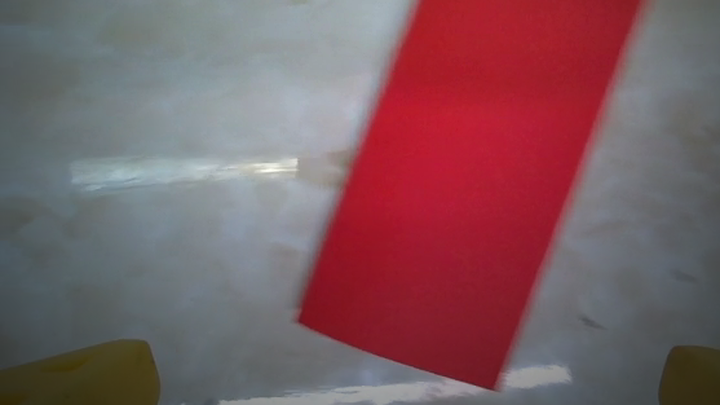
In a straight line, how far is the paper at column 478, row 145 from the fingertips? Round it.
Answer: around 6 inches
